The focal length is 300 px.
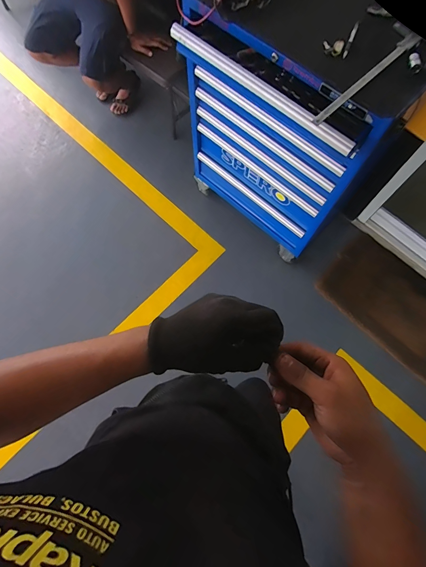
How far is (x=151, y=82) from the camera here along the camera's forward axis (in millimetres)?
1632

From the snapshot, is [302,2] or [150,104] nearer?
[302,2]

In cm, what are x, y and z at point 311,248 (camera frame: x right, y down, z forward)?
(51.2, -18.0, 157.3)

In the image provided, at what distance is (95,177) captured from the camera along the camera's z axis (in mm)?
1661

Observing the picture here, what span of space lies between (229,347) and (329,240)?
55.51 inches

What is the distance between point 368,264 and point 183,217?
3.233ft

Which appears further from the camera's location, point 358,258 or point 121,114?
point 121,114

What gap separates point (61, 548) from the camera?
0.555 feet

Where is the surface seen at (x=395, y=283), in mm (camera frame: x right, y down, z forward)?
(936, -1, 1549)

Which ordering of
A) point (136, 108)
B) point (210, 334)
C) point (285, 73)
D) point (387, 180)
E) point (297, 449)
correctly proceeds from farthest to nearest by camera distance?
point (136, 108) → point (387, 180) → point (297, 449) → point (285, 73) → point (210, 334)

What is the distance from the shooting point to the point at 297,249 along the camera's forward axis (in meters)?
1.311

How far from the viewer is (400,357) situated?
1551 millimetres

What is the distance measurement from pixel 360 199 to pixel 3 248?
71.90 inches

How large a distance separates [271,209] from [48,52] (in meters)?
1.258

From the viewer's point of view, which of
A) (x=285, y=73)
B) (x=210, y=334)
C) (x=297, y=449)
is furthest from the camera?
(x=297, y=449)

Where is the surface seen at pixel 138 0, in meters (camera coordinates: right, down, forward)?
(-0.333, -1.274, 1.358)

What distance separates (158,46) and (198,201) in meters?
0.694

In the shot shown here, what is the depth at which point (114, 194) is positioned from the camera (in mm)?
1652

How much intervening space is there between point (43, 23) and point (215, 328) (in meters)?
1.690

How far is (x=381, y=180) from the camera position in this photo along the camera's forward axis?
1.380 m

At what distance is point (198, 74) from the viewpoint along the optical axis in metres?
0.984

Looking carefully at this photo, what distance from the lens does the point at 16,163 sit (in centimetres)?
164.2

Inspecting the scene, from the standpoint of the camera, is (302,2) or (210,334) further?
(302,2)
